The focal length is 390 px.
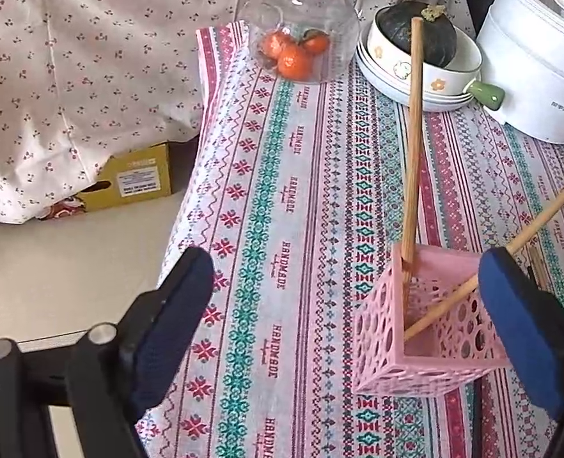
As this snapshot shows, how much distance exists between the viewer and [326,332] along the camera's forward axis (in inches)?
11.18

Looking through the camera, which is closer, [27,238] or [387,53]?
[387,53]

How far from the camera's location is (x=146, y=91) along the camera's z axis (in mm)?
571

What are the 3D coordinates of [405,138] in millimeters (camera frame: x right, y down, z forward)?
(136, -98, 409)

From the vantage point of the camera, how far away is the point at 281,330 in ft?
0.92

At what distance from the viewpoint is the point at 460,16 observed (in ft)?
2.01

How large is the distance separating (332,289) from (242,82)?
25.5 centimetres

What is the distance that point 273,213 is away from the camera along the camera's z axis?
13.02 inches

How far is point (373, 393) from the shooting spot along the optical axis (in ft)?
0.83

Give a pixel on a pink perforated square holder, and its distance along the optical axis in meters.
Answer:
(430, 322), 0.230 meters

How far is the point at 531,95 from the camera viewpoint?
394 mm

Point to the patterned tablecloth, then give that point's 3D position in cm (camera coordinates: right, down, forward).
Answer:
[311,194], at (2.6, -3.1, 34.8)

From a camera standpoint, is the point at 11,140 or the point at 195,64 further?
the point at 195,64

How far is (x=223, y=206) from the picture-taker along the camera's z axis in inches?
12.94

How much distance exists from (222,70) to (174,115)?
0.14 meters

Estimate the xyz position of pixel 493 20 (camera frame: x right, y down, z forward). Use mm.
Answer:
(272, -264, 401)

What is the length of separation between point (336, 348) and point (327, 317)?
0.082 feet

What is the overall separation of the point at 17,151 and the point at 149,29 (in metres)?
0.27

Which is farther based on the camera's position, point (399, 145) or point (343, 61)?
point (343, 61)
